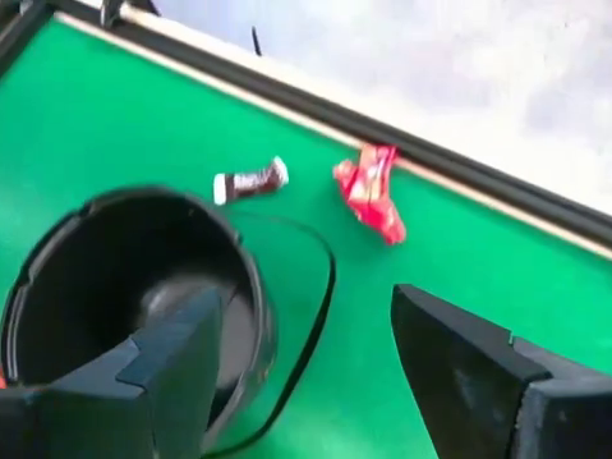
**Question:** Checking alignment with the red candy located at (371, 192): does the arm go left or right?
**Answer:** Right

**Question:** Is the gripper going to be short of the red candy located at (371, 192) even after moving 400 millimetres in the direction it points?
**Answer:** No

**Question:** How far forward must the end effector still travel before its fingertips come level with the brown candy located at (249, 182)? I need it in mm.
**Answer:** 306 millimetres

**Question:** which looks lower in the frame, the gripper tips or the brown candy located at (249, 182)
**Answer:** The gripper tips

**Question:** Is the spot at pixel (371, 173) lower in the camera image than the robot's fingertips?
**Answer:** No

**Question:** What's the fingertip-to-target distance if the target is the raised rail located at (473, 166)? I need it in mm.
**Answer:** 319 millimetres

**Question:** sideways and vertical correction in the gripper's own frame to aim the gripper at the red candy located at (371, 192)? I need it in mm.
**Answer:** Right: 72 millimetres, down: 38 millimetres

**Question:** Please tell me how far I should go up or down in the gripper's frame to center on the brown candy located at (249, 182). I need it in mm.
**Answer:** Down: 43 millimetres

